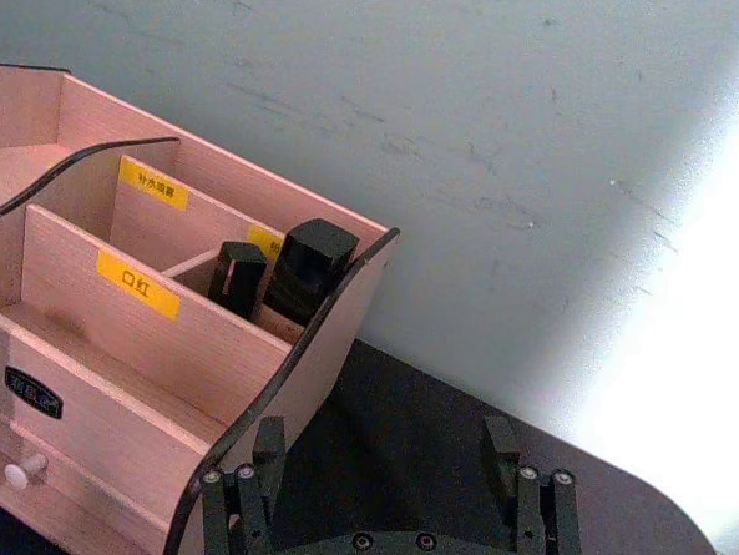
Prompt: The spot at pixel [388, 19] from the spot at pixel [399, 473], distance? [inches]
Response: 12.5 inches

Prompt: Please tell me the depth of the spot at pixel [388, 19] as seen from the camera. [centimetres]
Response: 35.6 centimetres

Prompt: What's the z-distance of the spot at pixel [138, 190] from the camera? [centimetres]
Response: 29.1 centimetres

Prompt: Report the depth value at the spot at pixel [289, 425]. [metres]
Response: 0.265 metres

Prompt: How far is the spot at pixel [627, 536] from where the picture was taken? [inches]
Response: 13.9 inches

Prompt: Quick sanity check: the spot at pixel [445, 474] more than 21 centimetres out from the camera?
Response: yes

